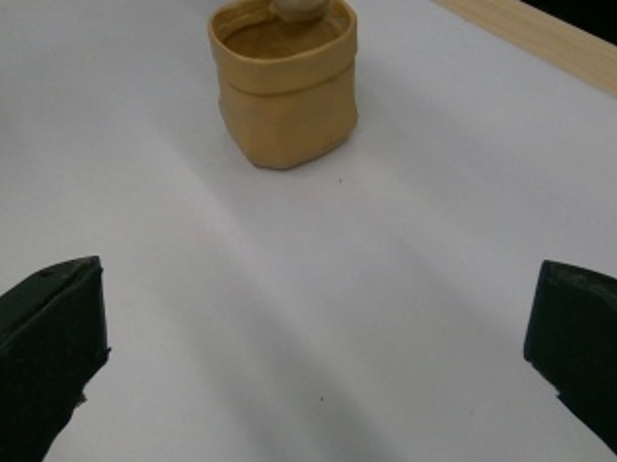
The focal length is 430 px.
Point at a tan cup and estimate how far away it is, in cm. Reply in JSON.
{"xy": [288, 104], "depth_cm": 22.6}
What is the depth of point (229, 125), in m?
0.259
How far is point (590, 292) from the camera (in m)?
0.070
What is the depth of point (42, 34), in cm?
35.9
